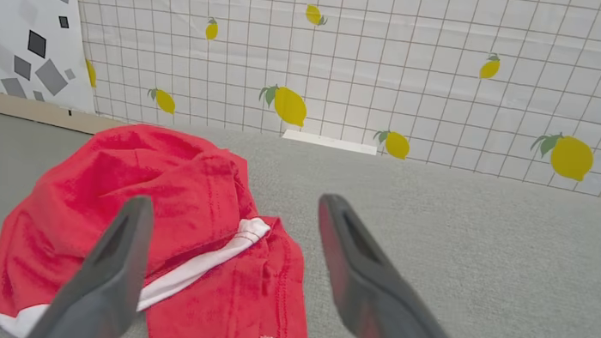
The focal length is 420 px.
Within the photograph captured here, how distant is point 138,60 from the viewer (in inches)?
41.11

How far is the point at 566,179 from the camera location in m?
0.966

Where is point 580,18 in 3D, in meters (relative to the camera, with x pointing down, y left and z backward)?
(-0.267, -0.490, -0.834)

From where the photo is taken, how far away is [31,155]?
1099 millimetres

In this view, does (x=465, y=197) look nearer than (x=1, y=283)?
No

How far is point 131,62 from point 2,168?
473mm

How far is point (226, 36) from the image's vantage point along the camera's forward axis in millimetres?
968

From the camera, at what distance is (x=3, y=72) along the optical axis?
116.7 centimetres

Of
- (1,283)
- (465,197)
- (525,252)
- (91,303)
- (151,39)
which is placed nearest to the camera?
(91,303)

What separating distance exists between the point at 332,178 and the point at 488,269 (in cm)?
15.6

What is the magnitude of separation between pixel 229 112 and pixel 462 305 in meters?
0.848

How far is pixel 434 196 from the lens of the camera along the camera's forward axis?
42.7 centimetres

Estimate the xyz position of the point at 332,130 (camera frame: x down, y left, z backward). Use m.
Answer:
(-0.092, -0.073, -1.028)

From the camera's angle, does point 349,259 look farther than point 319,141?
No

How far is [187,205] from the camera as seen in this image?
26.6cm

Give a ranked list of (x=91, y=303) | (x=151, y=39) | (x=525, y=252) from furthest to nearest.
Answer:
(x=151, y=39) > (x=525, y=252) > (x=91, y=303)

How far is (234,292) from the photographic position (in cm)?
25.4

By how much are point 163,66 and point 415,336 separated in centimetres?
107.5

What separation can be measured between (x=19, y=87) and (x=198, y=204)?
125.8cm

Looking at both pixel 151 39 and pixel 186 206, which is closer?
pixel 186 206

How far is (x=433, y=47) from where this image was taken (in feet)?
2.957

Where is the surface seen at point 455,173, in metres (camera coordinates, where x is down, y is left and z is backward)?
(0.005, -0.162, -0.483)

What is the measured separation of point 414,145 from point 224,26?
510 millimetres
